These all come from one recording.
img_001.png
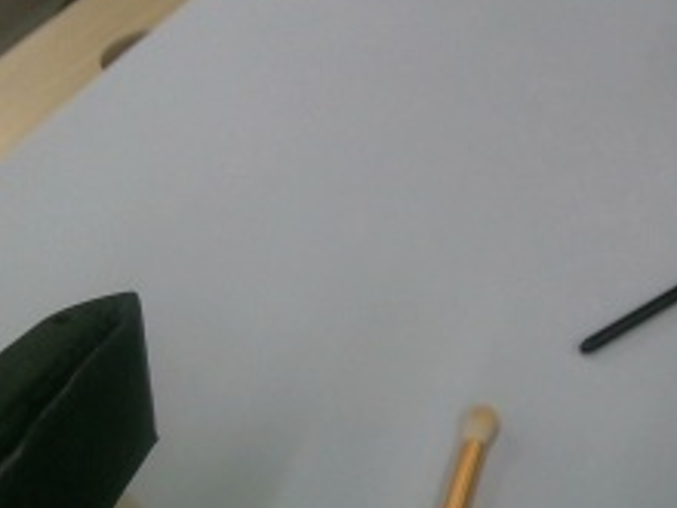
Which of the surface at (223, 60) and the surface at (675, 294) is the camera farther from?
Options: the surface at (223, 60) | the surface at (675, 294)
the surface at (223, 60)
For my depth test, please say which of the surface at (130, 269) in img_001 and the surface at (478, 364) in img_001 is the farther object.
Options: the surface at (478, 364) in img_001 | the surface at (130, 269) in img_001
the surface at (130, 269) in img_001
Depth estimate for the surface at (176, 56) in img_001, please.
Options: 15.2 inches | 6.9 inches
15.2 inches
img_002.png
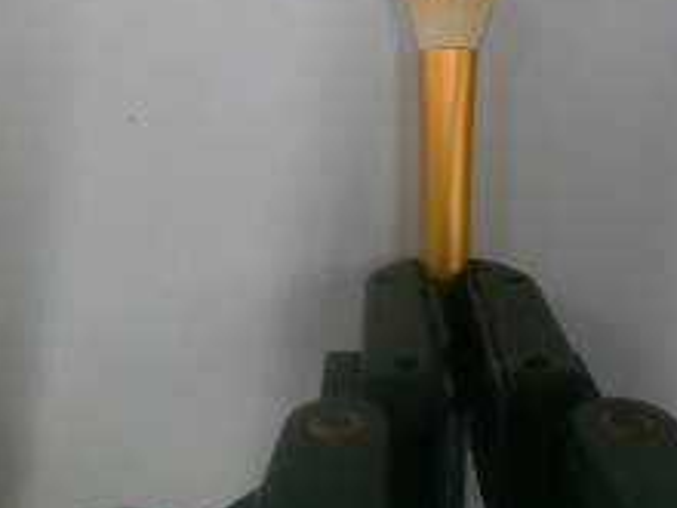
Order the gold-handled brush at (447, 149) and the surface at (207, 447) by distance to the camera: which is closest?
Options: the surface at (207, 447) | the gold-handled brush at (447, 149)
the gold-handled brush at (447, 149)
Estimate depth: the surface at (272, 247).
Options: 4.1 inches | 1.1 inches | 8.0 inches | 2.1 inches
4.1 inches
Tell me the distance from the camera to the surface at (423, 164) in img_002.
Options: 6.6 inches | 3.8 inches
3.8 inches
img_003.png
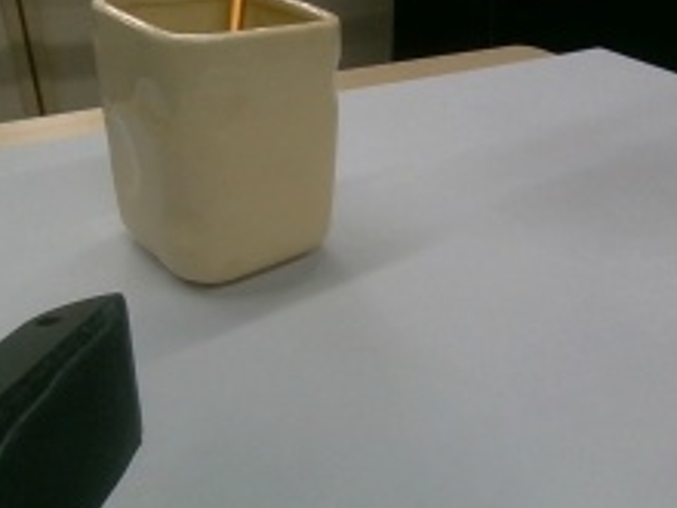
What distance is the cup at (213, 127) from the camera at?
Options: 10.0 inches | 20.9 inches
10.0 inches
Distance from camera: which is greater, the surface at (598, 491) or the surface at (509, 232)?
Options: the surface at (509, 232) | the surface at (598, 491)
the surface at (509, 232)
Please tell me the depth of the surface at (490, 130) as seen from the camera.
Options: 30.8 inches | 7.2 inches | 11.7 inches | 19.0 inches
19.0 inches
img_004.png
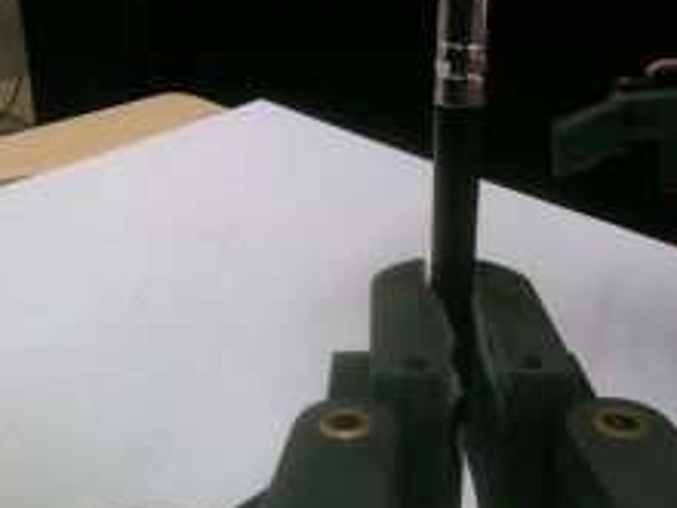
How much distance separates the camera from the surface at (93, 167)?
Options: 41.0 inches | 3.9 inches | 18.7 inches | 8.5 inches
18.7 inches
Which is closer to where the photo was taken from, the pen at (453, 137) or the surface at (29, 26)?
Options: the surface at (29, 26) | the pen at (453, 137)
the pen at (453, 137)
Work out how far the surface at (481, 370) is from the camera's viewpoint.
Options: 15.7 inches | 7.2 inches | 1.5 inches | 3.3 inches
3.3 inches
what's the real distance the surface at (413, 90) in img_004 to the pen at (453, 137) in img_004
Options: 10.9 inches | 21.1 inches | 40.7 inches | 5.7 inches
40.7 inches
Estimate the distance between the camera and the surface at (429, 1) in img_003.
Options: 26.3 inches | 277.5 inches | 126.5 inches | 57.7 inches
57.7 inches
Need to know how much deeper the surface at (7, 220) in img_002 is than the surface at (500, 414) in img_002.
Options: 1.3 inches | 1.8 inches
1.3 inches
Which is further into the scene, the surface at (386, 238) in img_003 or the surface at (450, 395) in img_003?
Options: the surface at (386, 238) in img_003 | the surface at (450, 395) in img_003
the surface at (386, 238) in img_003
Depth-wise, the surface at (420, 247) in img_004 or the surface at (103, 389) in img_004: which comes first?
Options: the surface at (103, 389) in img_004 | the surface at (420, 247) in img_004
the surface at (103, 389) in img_004
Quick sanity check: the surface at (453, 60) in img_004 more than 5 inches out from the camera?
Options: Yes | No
No
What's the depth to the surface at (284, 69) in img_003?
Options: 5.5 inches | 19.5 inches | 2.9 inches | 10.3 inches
10.3 inches
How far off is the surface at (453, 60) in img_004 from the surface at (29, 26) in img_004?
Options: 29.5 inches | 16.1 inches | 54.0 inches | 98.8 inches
54.0 inches
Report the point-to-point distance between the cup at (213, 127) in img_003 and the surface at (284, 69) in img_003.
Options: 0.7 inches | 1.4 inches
1.4 inches
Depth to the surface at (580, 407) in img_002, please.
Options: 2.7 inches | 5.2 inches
2.7 inches
